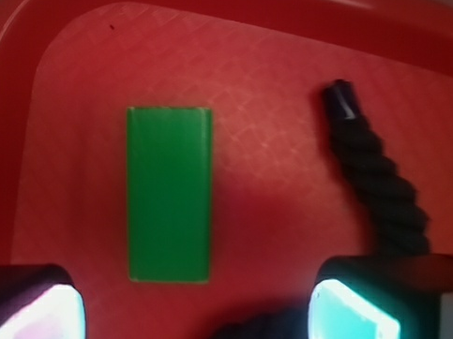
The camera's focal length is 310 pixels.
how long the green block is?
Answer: 7.4 centimeters
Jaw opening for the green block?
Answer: 3.5 centimeters
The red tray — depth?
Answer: 14.1 centimeters
